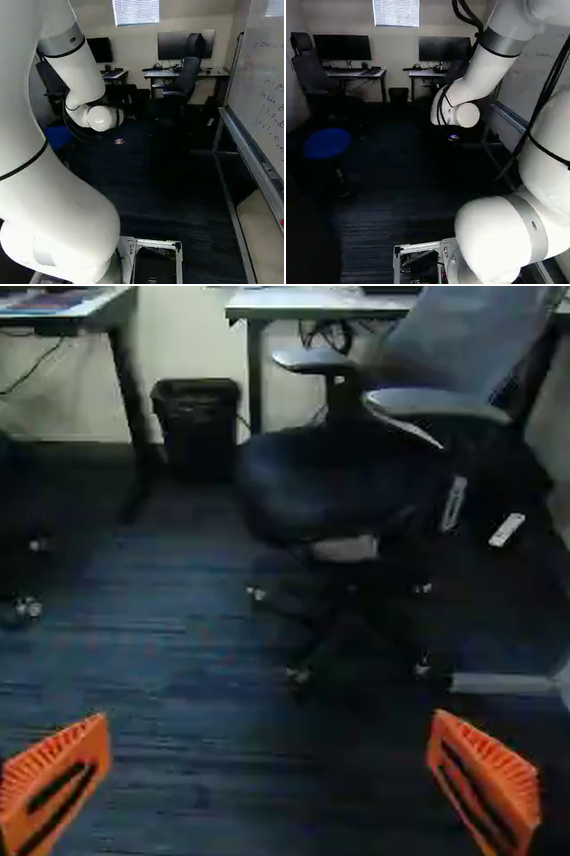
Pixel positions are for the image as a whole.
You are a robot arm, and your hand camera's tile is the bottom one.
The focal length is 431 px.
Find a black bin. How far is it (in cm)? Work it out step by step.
Position in the image: (199, 425)
Opposite edges: (161, 430), (235, 430)
Apparent size = 235 - 161 = 74 px
Actual size ≈ 32.2 cm
Depth = focal length · actual size / apparent size = 431 · 32.2 / 74 = 187.5 cm
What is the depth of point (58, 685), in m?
1.251
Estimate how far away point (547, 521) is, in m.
1.652
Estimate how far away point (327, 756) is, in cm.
108.9
